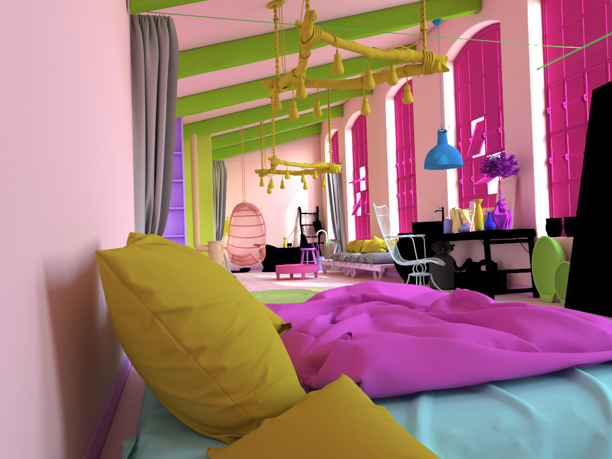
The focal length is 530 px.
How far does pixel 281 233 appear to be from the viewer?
1494 centimetres

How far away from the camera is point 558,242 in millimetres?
5942

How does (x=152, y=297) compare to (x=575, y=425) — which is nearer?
(x=152, y=297)

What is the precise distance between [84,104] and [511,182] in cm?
575

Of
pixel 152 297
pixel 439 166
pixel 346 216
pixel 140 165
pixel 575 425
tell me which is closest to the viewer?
pixel 152 297

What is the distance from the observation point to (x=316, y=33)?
430 cm

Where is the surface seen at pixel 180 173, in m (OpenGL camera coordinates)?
(-2.18, 1.09, -9.21)

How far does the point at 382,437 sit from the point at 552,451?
63 centimetres

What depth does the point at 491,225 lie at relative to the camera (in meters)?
6.20

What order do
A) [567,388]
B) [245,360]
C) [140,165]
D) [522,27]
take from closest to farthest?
[245,360]
[567,388]
[140,165]
[522,27]

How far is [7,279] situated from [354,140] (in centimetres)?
1243

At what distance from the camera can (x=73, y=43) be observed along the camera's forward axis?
5.75 ft

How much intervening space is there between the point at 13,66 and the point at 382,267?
8174 millimetres

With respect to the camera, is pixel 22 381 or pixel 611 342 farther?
pixel 611 342

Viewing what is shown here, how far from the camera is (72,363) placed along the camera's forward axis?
157 centimetres

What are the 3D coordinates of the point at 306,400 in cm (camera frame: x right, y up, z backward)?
(0, -43, -139)

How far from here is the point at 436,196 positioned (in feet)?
28.3

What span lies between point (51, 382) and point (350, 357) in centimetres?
88

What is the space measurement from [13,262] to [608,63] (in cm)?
604

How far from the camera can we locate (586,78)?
226 inches

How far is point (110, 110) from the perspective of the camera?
2791 millimetres

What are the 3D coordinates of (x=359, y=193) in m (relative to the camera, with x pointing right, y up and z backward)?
(1.33, 1.03, -13.15)

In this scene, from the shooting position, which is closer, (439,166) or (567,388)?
(567,388)
